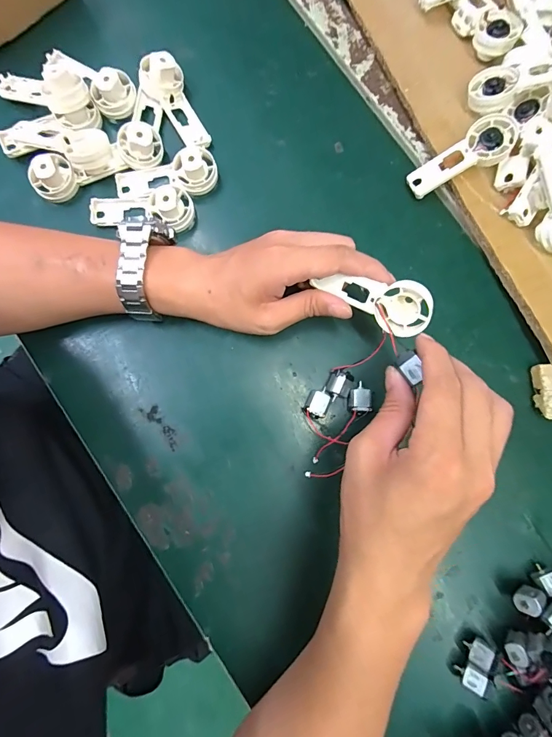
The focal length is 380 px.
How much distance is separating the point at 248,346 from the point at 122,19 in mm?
335

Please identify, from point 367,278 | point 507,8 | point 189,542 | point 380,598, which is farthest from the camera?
point 507,8

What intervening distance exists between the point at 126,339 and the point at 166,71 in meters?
0.246

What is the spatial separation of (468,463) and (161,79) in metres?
0.401

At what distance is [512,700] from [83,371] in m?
0.455

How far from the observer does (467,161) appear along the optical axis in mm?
332

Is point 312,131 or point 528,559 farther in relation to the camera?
point 312,131

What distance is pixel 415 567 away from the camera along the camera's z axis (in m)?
0.212

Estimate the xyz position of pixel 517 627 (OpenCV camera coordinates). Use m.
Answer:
(0.201, 0.215, 0.314)

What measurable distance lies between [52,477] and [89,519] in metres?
0.054

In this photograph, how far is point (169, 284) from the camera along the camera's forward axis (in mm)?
292

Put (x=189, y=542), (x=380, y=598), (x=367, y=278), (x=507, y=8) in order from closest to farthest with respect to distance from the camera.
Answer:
1. (x=380, y=598)
2. (x=367, y=278)
3. (x=189, y=542)
4. (x=507, y=8)

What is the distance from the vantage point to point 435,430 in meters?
0.200

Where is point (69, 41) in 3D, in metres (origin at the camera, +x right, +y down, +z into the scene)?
(-0.196, -0.310, 0.360)

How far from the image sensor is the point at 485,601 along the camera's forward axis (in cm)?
32.3

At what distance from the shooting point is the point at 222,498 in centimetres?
33.5

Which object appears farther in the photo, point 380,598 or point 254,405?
point 254,405

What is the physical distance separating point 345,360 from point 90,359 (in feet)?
0.758

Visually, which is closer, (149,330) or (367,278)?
(367,278)

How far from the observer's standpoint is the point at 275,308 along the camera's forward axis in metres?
0.288

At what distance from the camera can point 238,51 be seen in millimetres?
367

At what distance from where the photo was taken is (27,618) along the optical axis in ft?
0.770

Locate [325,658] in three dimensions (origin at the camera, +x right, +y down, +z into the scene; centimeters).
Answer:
(3.0, 17.9, 23.3)
